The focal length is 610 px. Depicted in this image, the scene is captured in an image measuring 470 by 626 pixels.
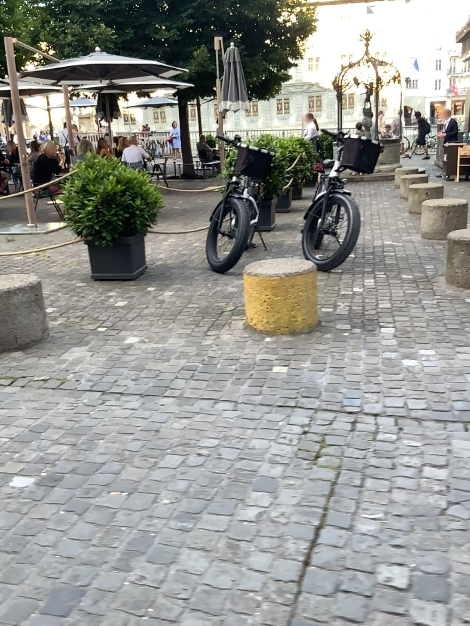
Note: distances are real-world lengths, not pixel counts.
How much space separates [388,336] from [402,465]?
1575mm

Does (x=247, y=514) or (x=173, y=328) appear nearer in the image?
(x=247, y=514)

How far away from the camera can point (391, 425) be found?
9.13 feet

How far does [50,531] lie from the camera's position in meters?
2.09

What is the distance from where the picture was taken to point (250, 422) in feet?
9.42

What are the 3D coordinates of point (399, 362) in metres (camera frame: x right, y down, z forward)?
(0.94, 0.28, 3.51)

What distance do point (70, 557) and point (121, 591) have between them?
0.83 feet

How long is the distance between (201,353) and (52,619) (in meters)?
2.18

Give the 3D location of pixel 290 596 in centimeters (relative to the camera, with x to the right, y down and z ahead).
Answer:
(16, 81, 175)

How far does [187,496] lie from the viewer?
7.47 ft

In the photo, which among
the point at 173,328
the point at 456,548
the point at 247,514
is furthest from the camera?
the point at 173,328

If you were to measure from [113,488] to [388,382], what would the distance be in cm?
160

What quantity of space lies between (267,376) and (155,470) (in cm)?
110

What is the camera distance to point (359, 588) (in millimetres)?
1770

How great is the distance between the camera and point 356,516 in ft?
6.92

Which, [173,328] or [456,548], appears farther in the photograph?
[173,328]

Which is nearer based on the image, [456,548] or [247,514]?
[456,548]

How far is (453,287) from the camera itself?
15.8ft

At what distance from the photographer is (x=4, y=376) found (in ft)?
11.8

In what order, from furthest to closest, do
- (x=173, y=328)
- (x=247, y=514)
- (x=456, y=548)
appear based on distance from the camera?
(x=173, y=328), (x=247, y=514), (x=456, y=548)

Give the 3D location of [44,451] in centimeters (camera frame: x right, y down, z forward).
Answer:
(-83, 60, 266)

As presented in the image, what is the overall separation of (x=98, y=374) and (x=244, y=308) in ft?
3.47

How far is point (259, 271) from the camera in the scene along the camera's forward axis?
4.03 meters
